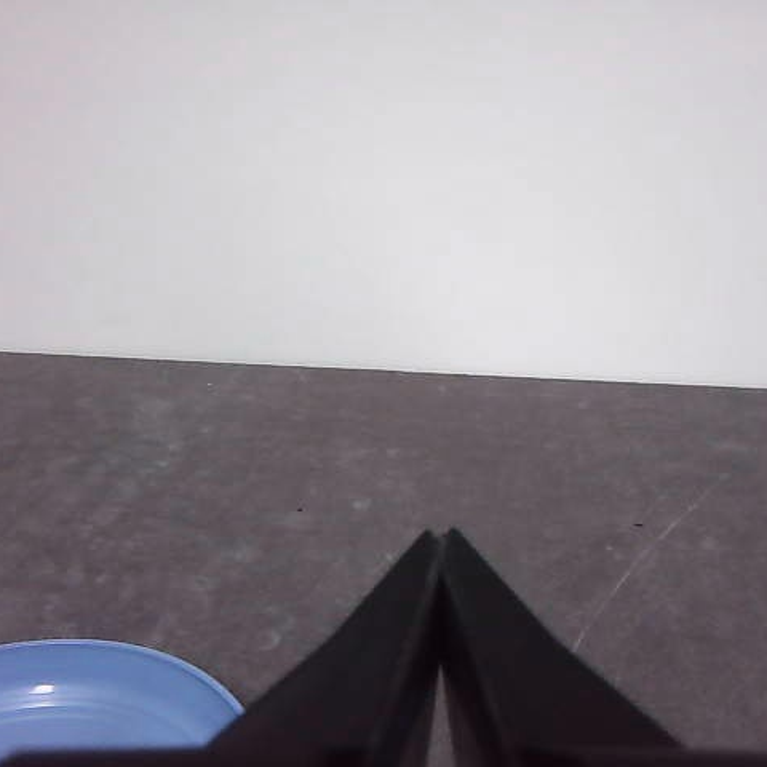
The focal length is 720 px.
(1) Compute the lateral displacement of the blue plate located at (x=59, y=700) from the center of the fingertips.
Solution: 15.9 centimeters left
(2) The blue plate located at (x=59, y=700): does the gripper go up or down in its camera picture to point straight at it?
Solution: down
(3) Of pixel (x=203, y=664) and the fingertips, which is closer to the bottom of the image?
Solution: pixel (x=203, y=664)
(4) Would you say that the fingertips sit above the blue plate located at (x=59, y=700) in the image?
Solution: yes
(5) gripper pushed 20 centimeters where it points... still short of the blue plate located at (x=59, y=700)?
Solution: no
